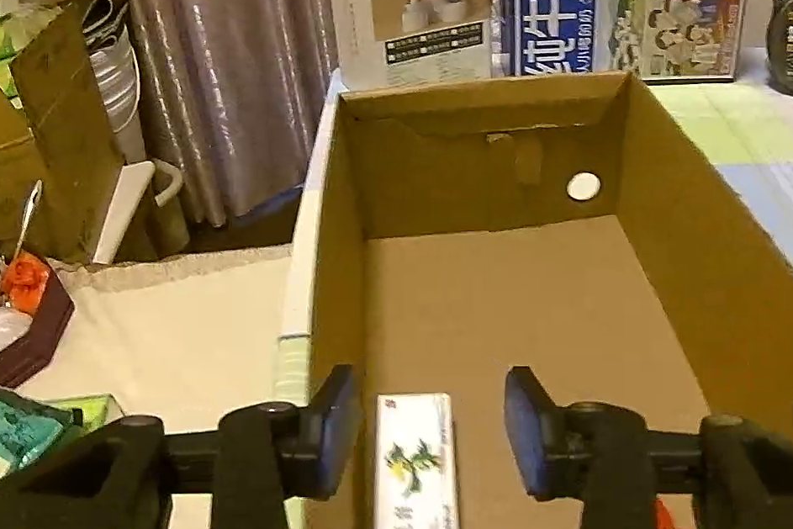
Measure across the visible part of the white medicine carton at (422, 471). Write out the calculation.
Physical size ≈ 4.2 cm
Edge pixels: (374, 471), (456, 471)
Apparent size = 456 - 374 = 82 px
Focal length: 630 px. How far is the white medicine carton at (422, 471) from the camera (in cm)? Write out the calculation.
Depth = focal length * physical size / apparent size = 630 * 4.2 / 82 = 32.3 cm
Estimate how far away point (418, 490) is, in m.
0.298
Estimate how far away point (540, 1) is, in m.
0.631
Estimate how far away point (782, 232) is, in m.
0.480
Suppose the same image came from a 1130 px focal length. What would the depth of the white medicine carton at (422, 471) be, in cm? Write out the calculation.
Depth = focal length * physical size / apparent size = 1130 * 4.2 / 82 = 57.9 cm
